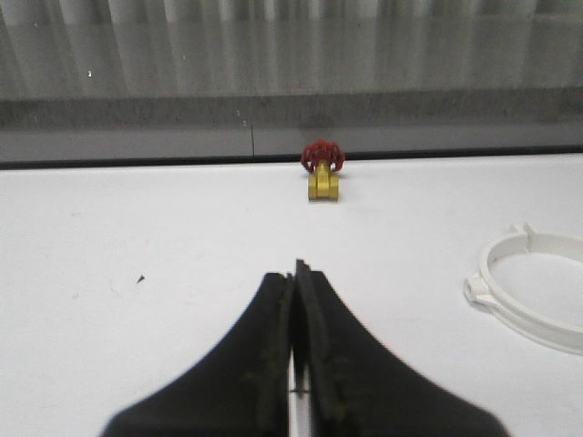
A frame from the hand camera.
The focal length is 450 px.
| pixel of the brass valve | [323, 177] |
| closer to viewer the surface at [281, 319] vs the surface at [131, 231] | surface at [281, 319] |
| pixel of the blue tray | Not in view. |
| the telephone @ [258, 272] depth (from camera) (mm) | No telephone in view. |
